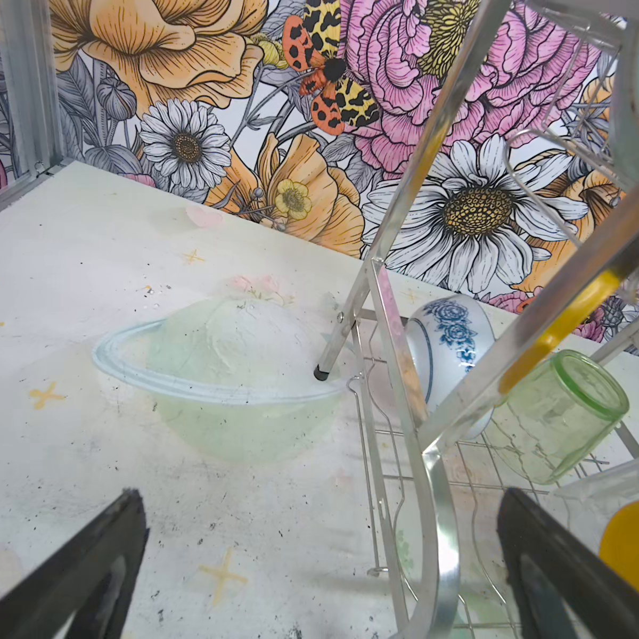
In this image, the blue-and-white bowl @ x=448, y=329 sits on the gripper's right.
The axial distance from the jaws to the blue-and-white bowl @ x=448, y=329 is 18 centimetres.
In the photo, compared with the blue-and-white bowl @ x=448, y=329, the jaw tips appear lower.
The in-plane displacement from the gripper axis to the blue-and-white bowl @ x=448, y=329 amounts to 10 centimetres to the right and 5 centimetres down.
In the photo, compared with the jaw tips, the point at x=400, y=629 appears lower.
